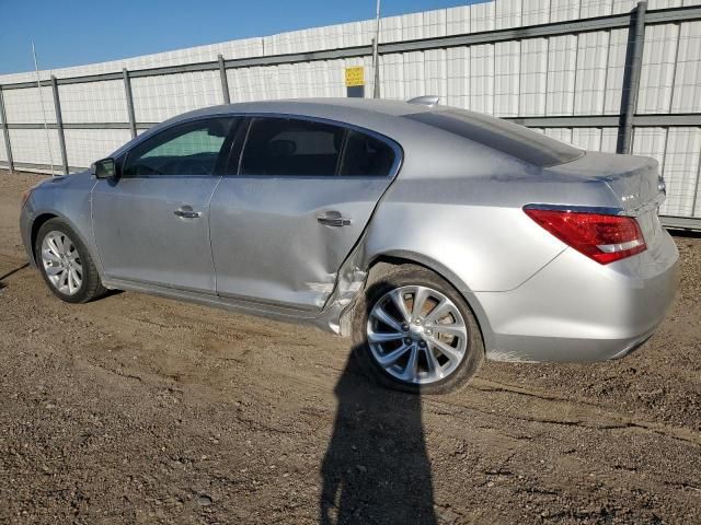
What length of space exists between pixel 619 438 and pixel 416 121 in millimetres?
1958

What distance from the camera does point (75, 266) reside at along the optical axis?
4.77 m

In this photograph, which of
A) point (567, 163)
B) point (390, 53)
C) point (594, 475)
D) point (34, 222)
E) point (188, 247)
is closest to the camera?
point (594, 475)

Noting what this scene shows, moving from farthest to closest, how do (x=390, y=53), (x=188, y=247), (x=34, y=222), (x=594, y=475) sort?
(x=390, y=53) → (x=34, y=222) → (x=188, y=247) → (x=594, y=475)

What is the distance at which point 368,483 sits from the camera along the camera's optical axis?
8.27 ft

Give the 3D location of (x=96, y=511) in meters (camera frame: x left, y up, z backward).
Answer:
(1.03, -1.01, -2.38)

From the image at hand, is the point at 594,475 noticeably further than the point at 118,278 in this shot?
No

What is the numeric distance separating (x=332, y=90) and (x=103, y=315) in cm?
559

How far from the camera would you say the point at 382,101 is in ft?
13.0

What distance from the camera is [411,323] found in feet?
10.6

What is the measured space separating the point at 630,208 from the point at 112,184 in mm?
3471

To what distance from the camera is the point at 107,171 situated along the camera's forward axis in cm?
428

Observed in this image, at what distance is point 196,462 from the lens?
8.90 feet

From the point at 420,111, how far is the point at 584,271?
152cm

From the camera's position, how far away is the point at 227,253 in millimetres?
3725

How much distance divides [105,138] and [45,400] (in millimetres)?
10834

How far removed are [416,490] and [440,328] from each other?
938mm

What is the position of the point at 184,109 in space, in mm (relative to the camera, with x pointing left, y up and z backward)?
(3180, 2929, -11297)

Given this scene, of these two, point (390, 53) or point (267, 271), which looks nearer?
point (267, 271)

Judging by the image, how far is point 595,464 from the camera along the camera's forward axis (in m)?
2.63

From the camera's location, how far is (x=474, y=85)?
756 cm

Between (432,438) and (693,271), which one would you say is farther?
(693,271)

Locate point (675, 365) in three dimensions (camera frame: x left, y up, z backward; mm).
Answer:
(-1982, -632, -3598)
